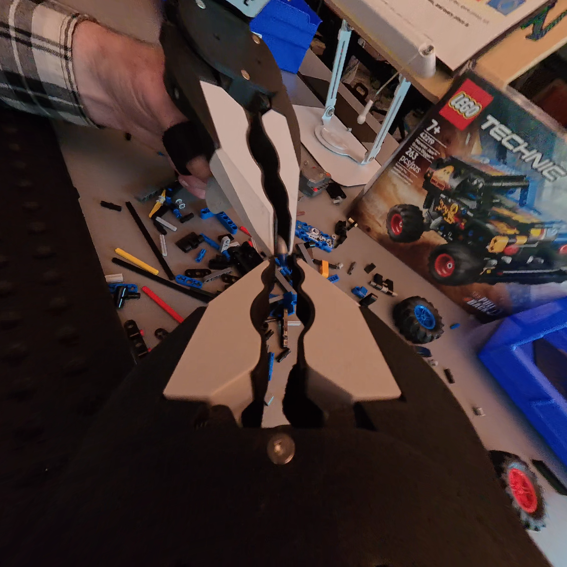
Query: Say the depth of the surface at (160,178). Use mm.
Result: 267 millimeters
Query: At what distance from the camera does the surface at (192,391) appear? Use mm.
Result: 64 millimeters
Query: Along the viewing direction, how far away is the surface at (432,240)? Use mm.
Result: 317 millimeters
Query: Measure how far the surface at (27,58) and the surface at (160,178) are from each other. Use mm.
Result: 115 millimeters
Query: What's the straight distance from the surface at (500,189) over to the surface at (528,128)? Use mm.
Result: 55 millimeters
Query: How much deeper does the surface at (500,189) sit in the image than the surface at (207,551)? Use mm.
Result: 212 millimeters
